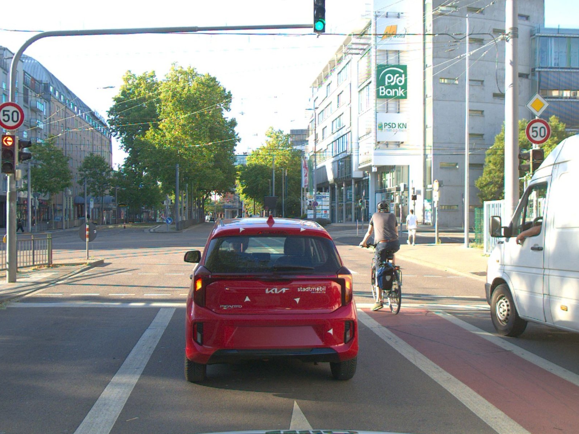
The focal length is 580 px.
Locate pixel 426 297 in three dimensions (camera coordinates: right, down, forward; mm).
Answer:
(2691, 1507, 11522)

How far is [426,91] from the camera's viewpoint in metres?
64.5

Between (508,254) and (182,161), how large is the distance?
57430mm

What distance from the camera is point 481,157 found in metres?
63.7

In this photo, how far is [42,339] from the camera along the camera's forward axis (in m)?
7.17

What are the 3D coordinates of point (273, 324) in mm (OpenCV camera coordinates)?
(-144, 886, 5050)

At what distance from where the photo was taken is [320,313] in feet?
16.9

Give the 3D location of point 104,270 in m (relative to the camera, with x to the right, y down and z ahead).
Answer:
(-5.08, 1.39, 15.99)

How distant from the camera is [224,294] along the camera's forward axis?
199 inches

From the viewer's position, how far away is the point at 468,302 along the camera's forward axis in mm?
10830

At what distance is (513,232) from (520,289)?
2.43 ft

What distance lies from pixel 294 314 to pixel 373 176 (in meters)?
72.0

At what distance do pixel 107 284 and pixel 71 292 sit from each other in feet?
4.64

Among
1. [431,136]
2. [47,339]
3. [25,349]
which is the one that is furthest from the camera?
[431,136]

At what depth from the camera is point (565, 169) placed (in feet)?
22.3

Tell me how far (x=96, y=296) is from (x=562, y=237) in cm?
798

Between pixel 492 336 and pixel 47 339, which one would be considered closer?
pixel 47 339

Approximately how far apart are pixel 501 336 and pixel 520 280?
0.76 meters

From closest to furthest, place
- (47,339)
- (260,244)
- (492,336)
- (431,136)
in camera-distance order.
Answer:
(260,244)
(47,339)
(492,336)
(431,136)

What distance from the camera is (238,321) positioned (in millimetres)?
5034

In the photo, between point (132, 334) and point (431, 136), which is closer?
point (132, 334)

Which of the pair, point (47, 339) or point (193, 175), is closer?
point (47, 339)

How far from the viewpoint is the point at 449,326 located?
8.42 metres
